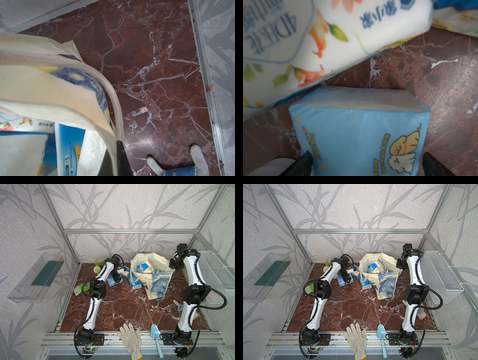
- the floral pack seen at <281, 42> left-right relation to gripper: left
